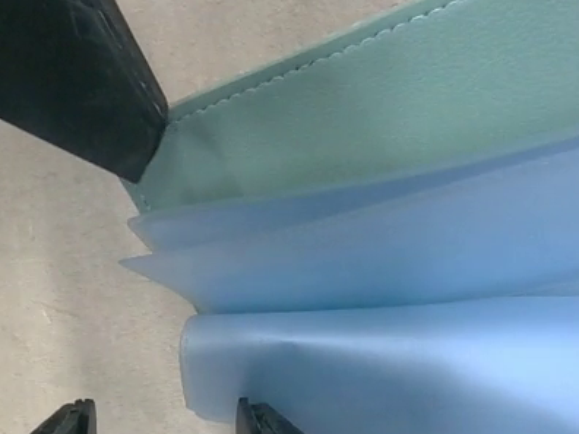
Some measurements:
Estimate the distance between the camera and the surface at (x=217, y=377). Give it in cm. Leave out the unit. 15.1
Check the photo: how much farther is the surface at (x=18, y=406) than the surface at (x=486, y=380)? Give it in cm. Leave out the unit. 6.7
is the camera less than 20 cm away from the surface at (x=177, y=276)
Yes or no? Yes.
